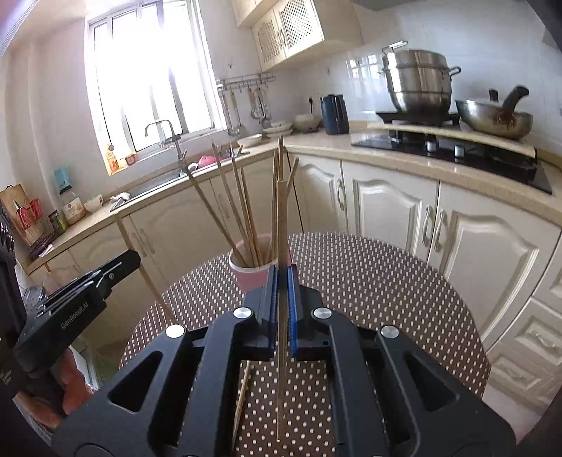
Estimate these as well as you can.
Of pixel (364, 262) and the pink cylindrical holder seen at (251, 272), which is a longer way from the camera?
Answer: pixel (364, 262)
What distance is pixel (400, 76) from the camera at? (in centimeters)
Answer: 58.6
How far is pixel (110, 123) from me, looking through this camera? (in centimeters)
Answer: 110.8
